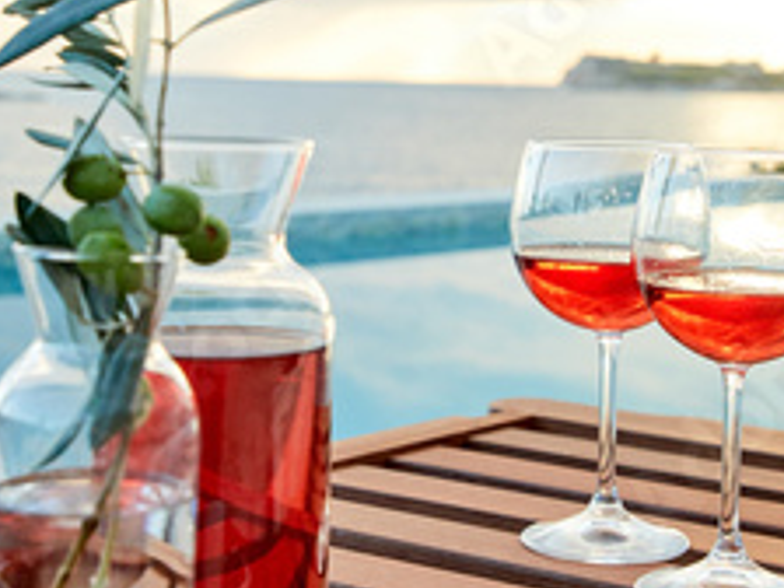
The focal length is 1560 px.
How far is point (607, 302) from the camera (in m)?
1.119
